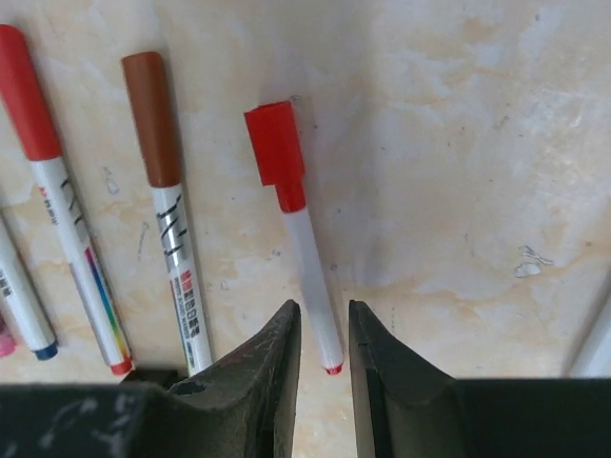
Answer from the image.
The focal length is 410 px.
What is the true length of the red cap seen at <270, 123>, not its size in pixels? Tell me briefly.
I'd put the red cap seen at <270, 123> at 3 cm.
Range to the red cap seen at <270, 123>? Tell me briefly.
It's 12 cm away.
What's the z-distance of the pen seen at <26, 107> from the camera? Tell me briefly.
It's 14 cm away.
